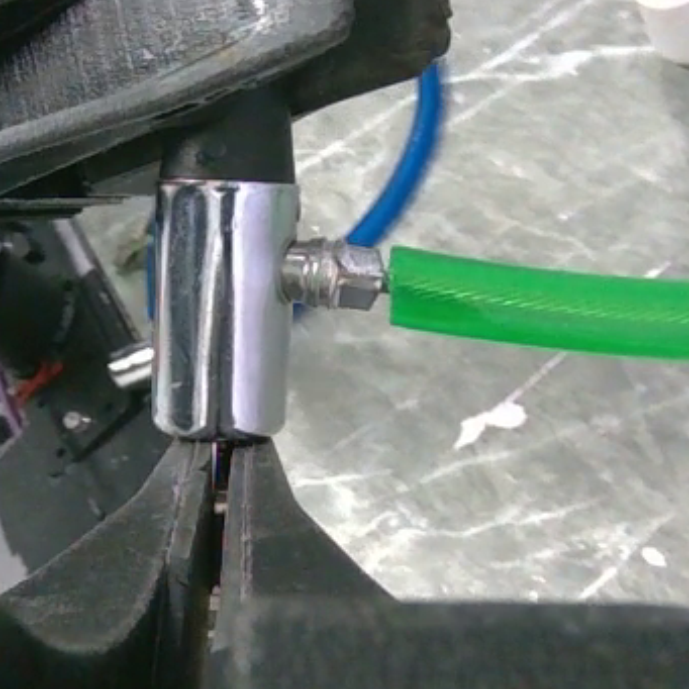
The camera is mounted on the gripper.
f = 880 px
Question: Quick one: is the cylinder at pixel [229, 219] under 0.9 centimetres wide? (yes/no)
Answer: No.

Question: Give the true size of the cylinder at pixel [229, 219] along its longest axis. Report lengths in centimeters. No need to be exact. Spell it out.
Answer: Four centimetres.

